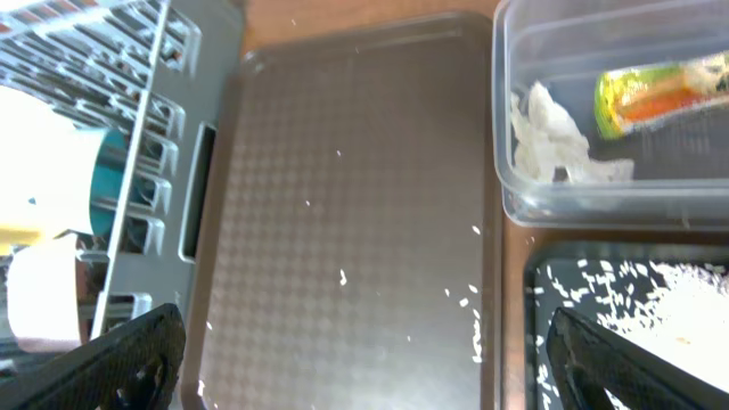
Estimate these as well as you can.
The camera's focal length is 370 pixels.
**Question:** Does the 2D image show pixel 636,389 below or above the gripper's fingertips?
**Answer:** Below.

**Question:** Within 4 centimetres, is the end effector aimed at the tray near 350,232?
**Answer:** Nope.

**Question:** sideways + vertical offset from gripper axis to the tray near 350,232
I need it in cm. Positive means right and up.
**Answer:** (-1.2, -9.6)

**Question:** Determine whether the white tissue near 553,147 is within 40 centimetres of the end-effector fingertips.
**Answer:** Yep.

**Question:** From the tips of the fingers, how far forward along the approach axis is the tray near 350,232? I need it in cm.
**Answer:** 22.9

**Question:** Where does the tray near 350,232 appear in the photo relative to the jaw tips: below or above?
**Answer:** Above.

